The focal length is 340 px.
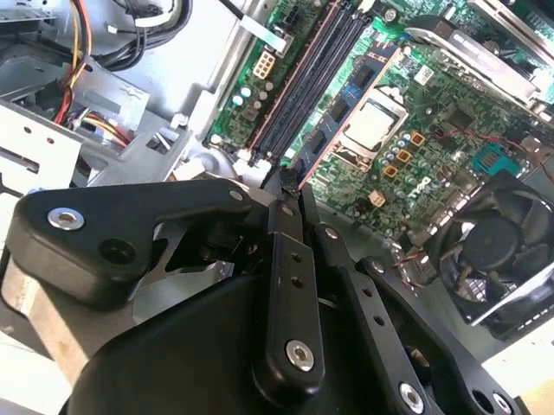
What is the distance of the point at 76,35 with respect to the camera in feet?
0.768

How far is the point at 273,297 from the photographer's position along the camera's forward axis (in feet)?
0.243

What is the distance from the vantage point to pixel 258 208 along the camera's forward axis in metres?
0.123

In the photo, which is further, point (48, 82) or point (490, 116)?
point (490, 116)

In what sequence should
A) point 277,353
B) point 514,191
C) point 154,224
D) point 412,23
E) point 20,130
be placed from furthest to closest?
point 514,191, point 412,23, point 20,130, point 154,224, point 277,353

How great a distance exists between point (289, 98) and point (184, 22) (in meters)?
0.102

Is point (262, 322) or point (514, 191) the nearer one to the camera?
point (262, 322)

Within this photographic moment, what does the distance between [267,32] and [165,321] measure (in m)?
0.239

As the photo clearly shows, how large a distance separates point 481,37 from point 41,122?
307 millimetres

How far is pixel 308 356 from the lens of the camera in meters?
0.063

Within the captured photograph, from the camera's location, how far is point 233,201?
11.0 centimetres

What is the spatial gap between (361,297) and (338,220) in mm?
276

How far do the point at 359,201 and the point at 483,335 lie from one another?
156mm

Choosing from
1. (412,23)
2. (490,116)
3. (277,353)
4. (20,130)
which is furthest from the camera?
(490,116)

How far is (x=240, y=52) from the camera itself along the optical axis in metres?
0.284

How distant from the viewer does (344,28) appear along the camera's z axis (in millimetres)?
259

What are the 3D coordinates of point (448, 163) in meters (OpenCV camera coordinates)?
(0.165, -0.041, 0.324)

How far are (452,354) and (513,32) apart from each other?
0.901 feet

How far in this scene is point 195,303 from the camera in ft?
0.236

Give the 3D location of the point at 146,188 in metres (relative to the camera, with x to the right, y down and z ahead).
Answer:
(-0.035, -0.005, 0.091)

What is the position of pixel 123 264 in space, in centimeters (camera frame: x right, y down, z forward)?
(-3.1, 1.2, 6.9)

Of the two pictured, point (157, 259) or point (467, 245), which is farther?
point (467, 245)

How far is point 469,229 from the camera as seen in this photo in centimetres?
27.5
